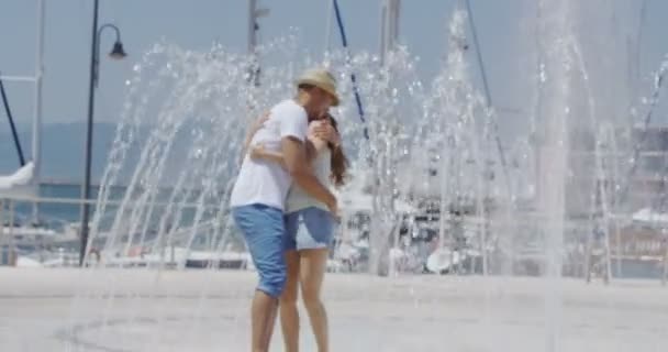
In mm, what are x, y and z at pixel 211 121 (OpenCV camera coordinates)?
(-1043, -463, 11578)

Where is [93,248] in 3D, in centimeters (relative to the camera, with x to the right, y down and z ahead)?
(-222, 67, 1258)

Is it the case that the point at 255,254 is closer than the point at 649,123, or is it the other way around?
the point at 255,254

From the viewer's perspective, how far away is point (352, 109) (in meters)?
16.9

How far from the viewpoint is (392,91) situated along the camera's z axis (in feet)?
48.2

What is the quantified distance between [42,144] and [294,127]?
17.6 metres

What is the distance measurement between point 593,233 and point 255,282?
15.6 feet

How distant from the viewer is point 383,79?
14.9 m

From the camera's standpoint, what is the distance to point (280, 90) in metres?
12.8

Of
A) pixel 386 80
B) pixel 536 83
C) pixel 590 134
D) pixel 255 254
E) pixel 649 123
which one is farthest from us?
pixel 649 123

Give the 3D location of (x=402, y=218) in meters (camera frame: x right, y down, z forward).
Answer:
(0.74, 0.45, 14.59)

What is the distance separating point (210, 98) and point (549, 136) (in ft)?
11.7

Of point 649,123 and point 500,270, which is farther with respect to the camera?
point 649,123

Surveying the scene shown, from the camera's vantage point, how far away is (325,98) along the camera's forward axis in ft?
16.9

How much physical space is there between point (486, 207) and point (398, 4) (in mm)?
2765

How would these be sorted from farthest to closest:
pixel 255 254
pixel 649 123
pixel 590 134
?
pixel 649 123
pixel 590 134
pixel 255 254

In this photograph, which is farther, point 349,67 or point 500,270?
point 349,67

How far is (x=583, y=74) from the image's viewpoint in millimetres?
11680

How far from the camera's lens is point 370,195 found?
14.2 metres

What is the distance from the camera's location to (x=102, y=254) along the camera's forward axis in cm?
1218

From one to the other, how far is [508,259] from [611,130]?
2.66 meters

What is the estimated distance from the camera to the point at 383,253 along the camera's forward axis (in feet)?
42.5

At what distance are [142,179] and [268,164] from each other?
26.8ft
